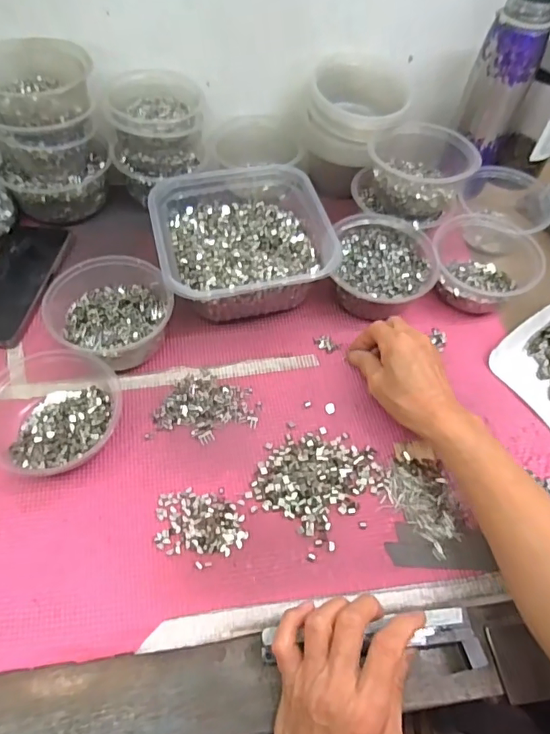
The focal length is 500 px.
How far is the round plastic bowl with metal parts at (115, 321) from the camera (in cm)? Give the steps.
Edge pixels: (41, 309), (173, 309)
True size ≈ 12.8 cm
Apparent size = 173 - 41 = 132 px
Depth = focal length * true size / apparent size = 500 * 12.8 / 132 = 48.5 cm
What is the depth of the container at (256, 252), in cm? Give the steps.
Edge pixels: (154, 242), (339, 242)
True size ≈ 19.9 cm
Apparent size = 339 - 154 = 185 px
Depth = focal length * true size / apparent size = 500 * 19.9 / 185 = 53.8 cm
